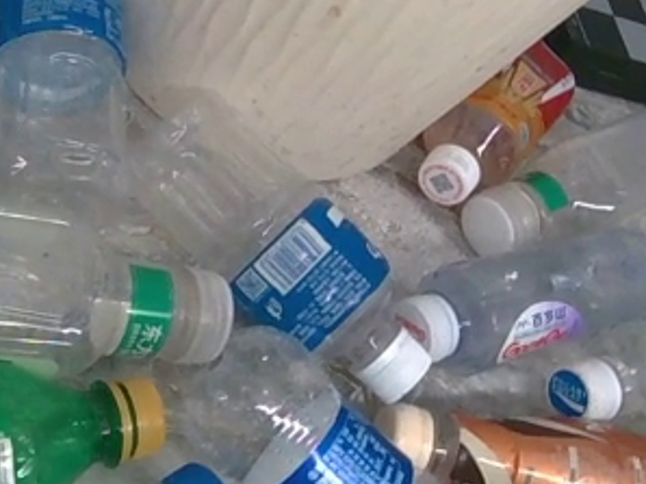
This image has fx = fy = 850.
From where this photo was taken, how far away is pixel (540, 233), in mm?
Roughly 485 millimetres.

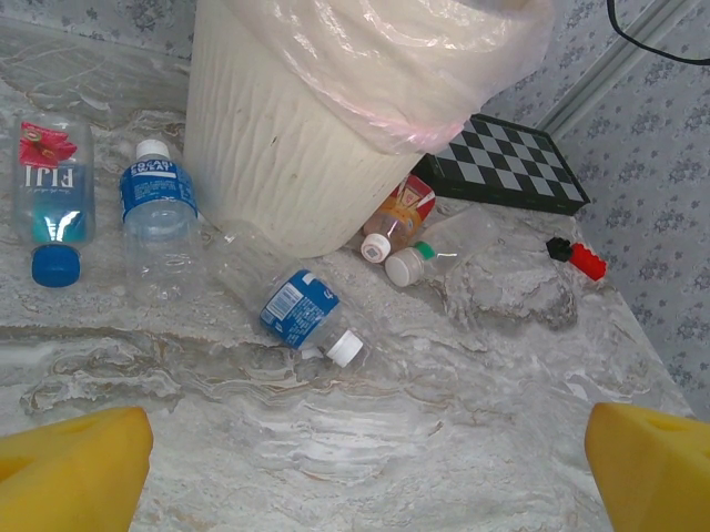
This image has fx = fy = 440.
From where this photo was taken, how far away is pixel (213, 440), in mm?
Roughly 343 millimetres.

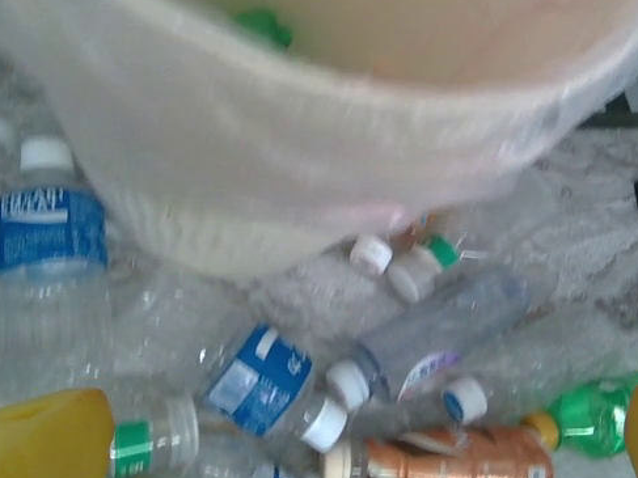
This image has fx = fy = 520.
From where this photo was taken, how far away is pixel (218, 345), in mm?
Roughly 384 millimetres.

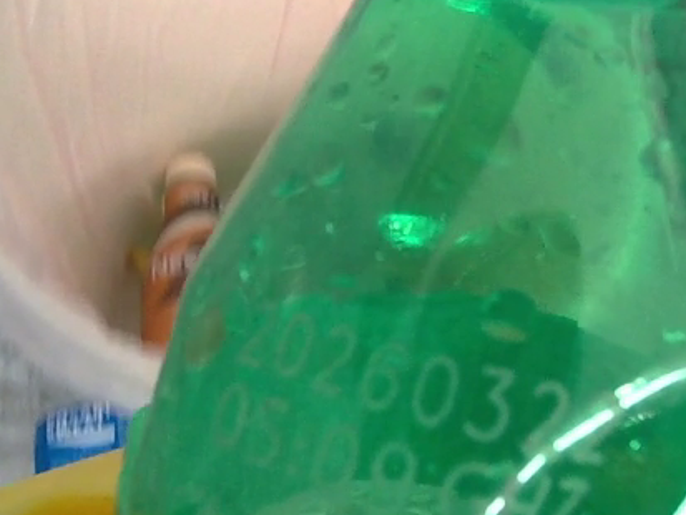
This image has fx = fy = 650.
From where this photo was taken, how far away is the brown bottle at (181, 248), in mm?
Roughly 396 millimetres.

